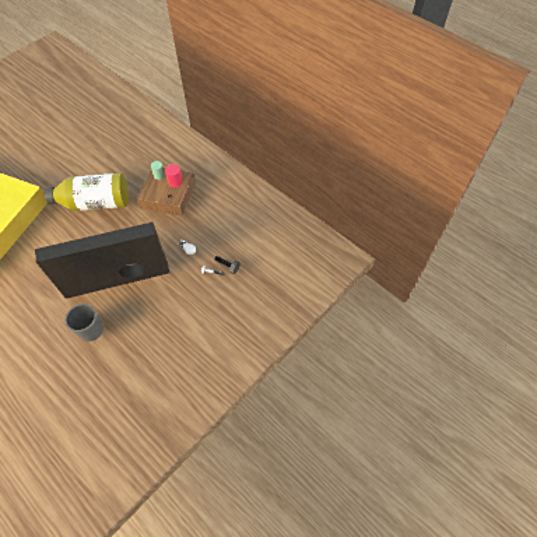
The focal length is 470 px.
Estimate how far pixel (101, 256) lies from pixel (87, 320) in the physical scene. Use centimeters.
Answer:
12
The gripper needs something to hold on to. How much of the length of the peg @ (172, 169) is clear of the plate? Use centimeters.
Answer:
3
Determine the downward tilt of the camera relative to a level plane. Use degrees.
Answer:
59
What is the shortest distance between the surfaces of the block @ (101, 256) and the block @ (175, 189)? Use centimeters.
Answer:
10
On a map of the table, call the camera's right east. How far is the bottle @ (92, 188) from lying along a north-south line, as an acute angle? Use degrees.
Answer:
85
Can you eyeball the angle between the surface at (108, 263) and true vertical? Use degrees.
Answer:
0
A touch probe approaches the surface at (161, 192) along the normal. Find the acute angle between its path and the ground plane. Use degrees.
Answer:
89
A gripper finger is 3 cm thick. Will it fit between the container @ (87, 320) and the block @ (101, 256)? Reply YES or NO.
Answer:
YES
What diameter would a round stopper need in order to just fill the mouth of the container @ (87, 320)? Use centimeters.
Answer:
4
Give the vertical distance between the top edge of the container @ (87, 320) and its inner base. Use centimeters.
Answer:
4
